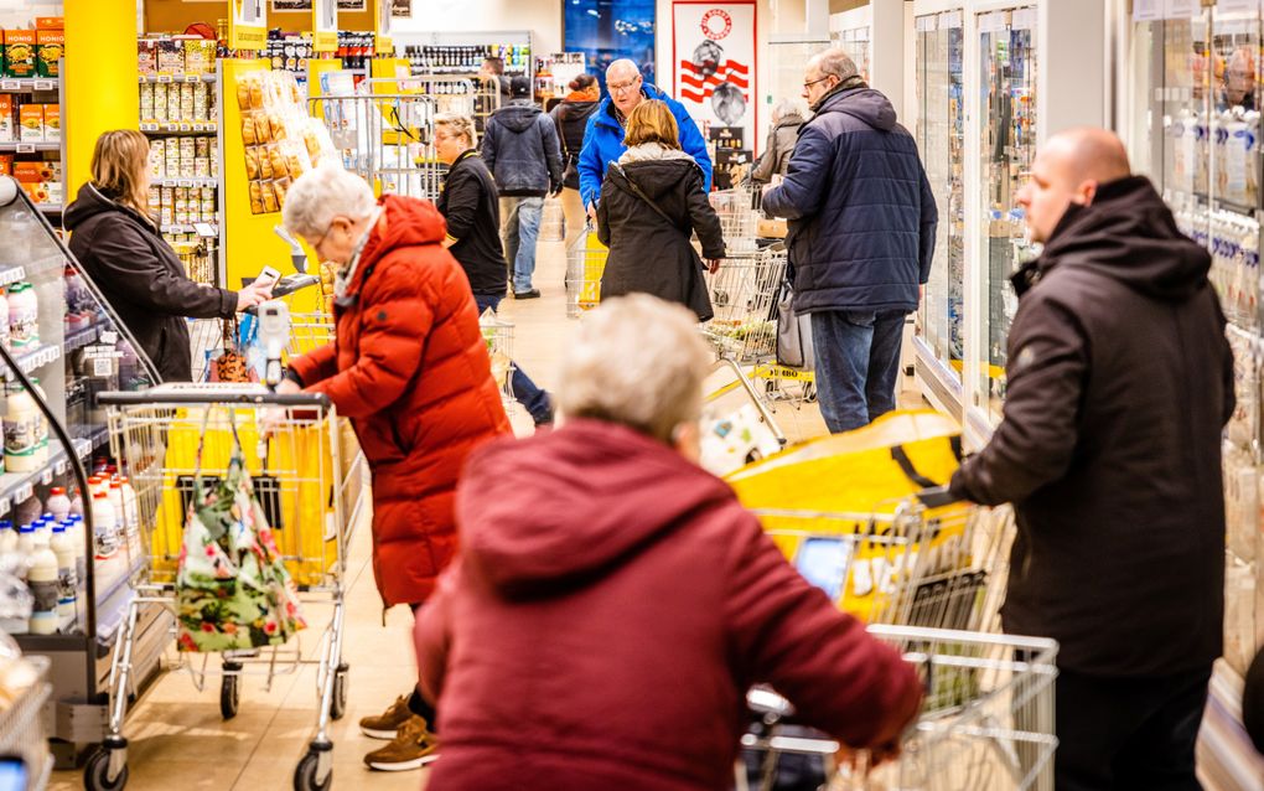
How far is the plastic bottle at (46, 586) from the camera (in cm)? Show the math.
Opposite edges: (37, 537), (43, 634)
Actual size ≈ 27.8 cm
Apparent size = sqrt((43 - 37)^2 + (634 - 537)^2) = 97 px
Focal length ≈ 1640 px
Depth = focal length * actual size / apparent size = 1640 * 27.8 / 97 = 470.0 cm
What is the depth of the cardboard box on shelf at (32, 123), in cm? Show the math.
Opposite edges: (30, 103), (31, 142)
Actual size ≈ 24.7 cm
Apparent size = sqrt((31 - 30)^2 + (142 - 103)^2) = 39 px
Depth = focal length * actual size / apparent size = 1640 * 24.7 / 39 = 1038.7 cm
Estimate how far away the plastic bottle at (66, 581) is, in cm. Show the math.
Opposite edges: (60, 520), (72, 624)
Actual size ≈ 30.5 cm
Apparent size = sqrt((72 - 60)^2 + (624 - 520)^2) = 105 px
Depth = focal length * actual size / apparent size = 1640 * 30.5 / 105 = 476.4 cm
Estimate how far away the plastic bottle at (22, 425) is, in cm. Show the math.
Opposite edges: (22, 388), (25, 472)
Actual size ≈ 25.4 cm
Apparent size = sqrt((25 - 22)^2 + (472 - 388)^2) = 84 px
Depth = focal length * actual size / apparent size = 1640 * 25.4 / 84 = 495.9 cm
